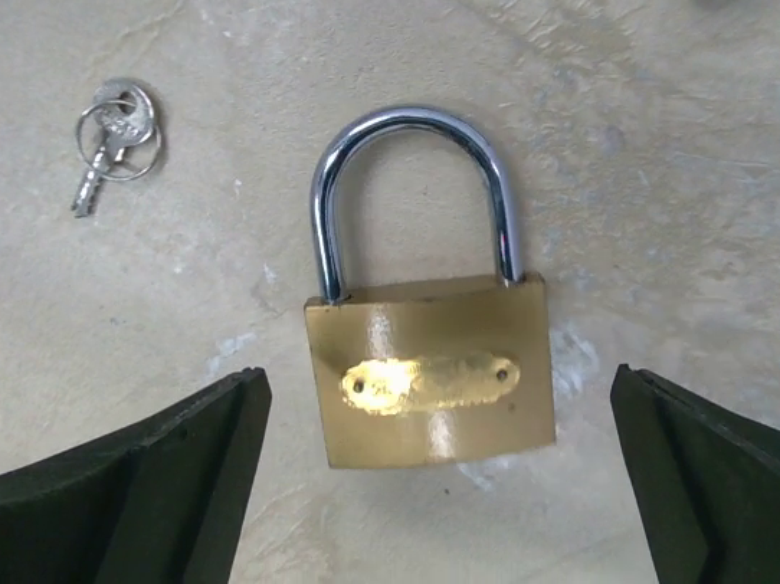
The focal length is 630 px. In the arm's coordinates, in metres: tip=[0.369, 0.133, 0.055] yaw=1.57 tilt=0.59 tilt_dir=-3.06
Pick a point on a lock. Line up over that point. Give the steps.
Lock: at (432, 367)
Where the gripper would land: (446, 363)
Offset right in the picture ≈ -0.004 m
Offset up in the picture ≈ -0.002 m
Picture right, in the arm's axes = (cos(yaw), sin(yaw)) = (cos(1.57), sin(1.57)) = (0.001, 1.000)
Picture up, in the arm's axes = (-sin(yaw), cos(yaw)) = (-1.000, 0.001)
Move = offset right · picture right + offset up · picture up = -0.004 · (0.001, 1.000) + (-0.002) · (-1.000, 0.001) = (0.002, -0.004) m
Target = tip + move = (0.369, 0.133) + (0.002, -0.004) = (0.371, 0.129) m
Distance to move = √(0.002² + (-0.004)²) = 0.004 m
Lined up already (within 0.02 m)? 0.004 < 0.02, so yes
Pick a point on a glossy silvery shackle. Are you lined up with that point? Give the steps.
Glossy silvery shackle: at (395, 120)
Where the gripper would land: (446, 363)
Offset right in the picture ≈ -0.014 m
Offset up in the picture ≈ 0.066 m
Picture right, in the arm's axes = (cos(yaw), sin(yaw)) = (cos(1.57), sin(1.57)) = (0.001, 1.000)
Picture up, in the arm's axes = (-sin(yaw), cos(yaw)) = (-1.000, 0.001)
Move = offset right · picture right + offset up · picture up = -0.014 · (0.001, 1.000) + 0.066 · (-1.000, 0.001) = (-0.066, -0.014) m
Target = tip + move = (0.369, 0.133) + (-0.066, -0.014) = (0.303, 0.119) m
Distance to move = √((-0.066)² + (-0.014)²) = 0.067 m
Lined up (within 0.02 m)? 0.067 ≥ 0.02, so no
